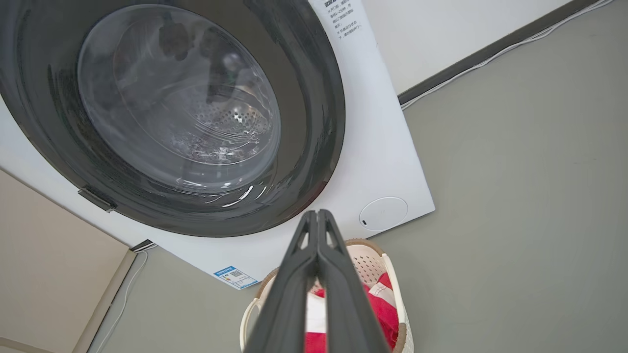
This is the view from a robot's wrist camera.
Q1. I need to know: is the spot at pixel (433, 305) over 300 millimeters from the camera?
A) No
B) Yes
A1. B

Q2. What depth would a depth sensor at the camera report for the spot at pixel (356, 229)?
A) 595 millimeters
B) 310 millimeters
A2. A

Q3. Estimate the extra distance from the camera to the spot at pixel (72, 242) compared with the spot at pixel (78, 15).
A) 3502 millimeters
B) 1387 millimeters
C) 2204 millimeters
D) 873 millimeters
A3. D

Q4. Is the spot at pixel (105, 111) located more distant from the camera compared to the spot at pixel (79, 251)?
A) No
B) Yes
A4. A

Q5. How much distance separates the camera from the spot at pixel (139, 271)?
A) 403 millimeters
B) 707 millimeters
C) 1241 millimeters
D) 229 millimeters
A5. C

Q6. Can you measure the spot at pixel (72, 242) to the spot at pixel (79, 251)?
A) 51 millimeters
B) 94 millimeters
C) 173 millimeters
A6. A

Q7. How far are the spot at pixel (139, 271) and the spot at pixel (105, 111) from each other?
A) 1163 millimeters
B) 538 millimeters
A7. A

